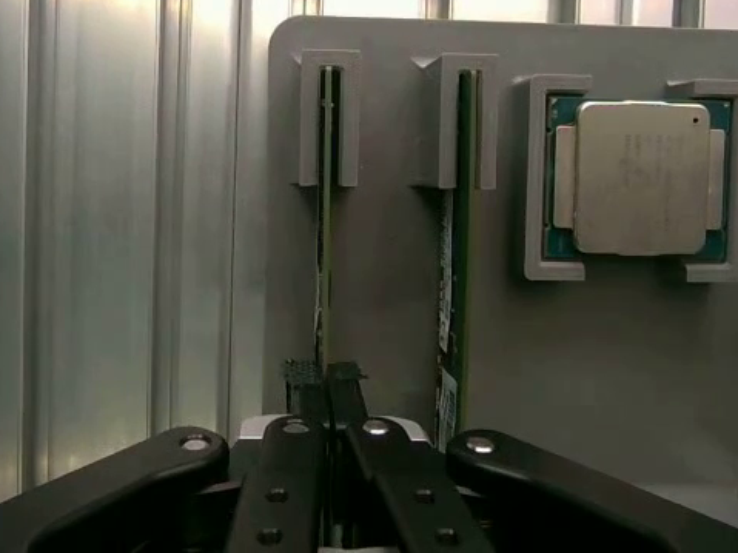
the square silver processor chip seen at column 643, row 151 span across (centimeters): 3.8
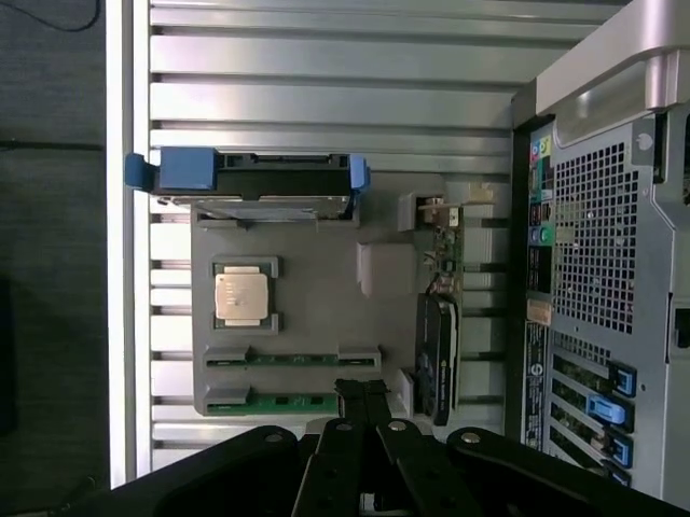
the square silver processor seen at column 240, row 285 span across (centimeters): 4.3
